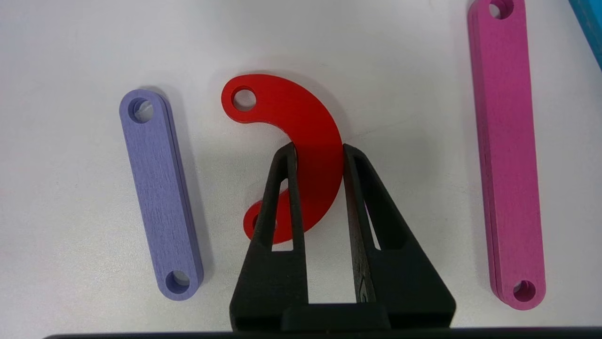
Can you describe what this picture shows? A black two-fingered gripper is positioned around a curved red piece, with a straight piece lying on either side of it.
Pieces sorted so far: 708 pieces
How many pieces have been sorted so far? 708 pieces
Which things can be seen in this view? A red curved piece, a purple strip, a pink strip, black gripper fingers and part of a blue object.
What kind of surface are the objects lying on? A plain white surface
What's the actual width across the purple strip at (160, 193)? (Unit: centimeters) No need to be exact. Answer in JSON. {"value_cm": 2}
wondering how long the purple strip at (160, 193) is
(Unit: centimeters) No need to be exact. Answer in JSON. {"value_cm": 9}
